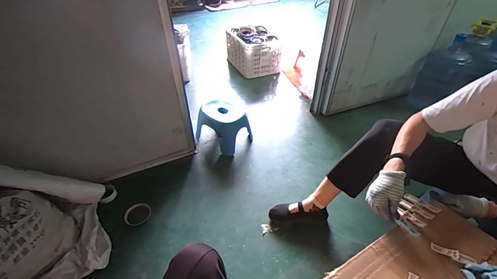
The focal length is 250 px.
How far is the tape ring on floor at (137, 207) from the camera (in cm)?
107.4
